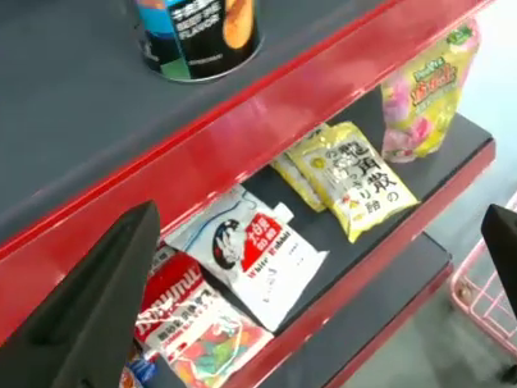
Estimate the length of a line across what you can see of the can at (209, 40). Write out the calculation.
True span ≈ 5.8 cm
Edges: (141, 40), (260, 40)
Span in pixels = 260 − 141 = 119 px
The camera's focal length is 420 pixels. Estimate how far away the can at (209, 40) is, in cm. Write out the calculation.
Distance = focal length × true span / span in pixels = 420 × 5.8 / 119 = 20.5 cm
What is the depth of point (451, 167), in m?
0.686
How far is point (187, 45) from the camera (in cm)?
19.1
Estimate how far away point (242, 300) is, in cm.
57.4
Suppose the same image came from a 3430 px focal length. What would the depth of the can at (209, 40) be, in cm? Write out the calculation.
Distance = focal length × true span / span in pixels = 3430 × 5.8 / 119 = 167.2 cm
